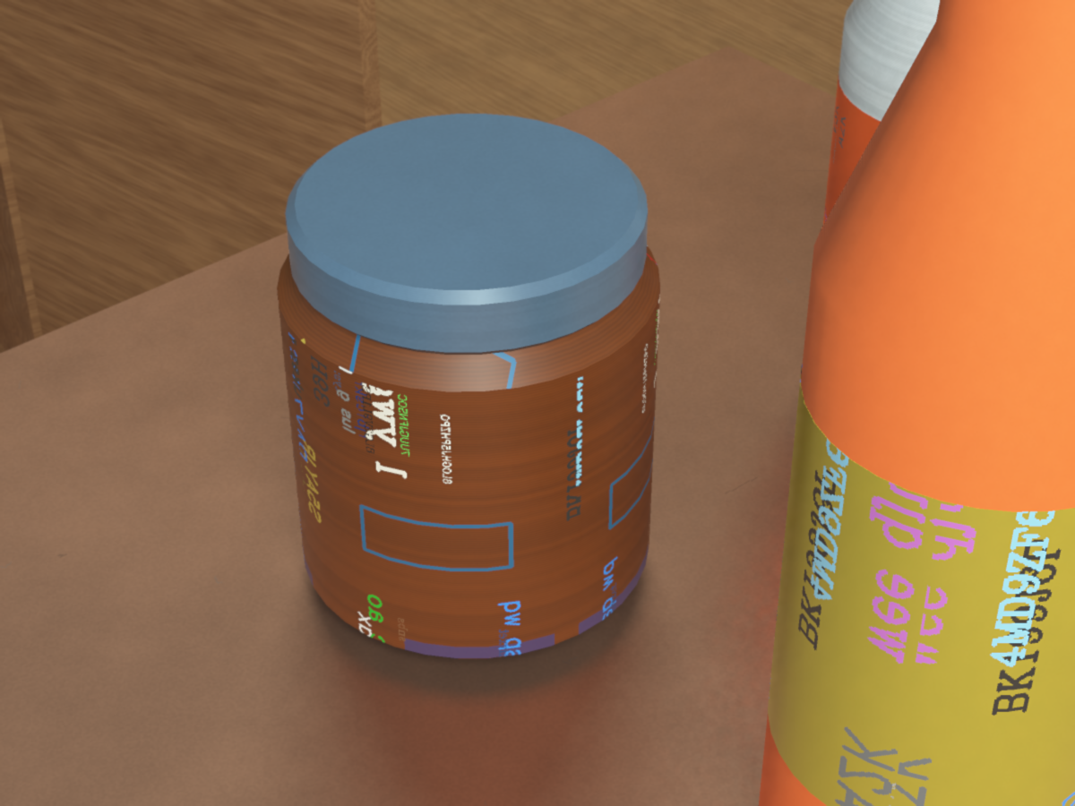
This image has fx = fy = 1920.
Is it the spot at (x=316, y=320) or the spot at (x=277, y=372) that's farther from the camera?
the spot at (x=277, y=372)
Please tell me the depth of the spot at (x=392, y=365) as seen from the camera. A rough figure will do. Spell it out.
thirty-seven centimetres
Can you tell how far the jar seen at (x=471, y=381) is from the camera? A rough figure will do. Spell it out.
thirty-seven centimetres
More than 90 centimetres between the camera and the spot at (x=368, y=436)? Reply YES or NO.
NO
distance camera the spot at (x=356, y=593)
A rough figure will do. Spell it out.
forty-one centimetres
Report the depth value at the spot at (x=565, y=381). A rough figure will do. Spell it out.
thirty-eight centimetres
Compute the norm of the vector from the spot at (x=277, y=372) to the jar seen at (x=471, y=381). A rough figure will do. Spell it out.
fifteen centimetres
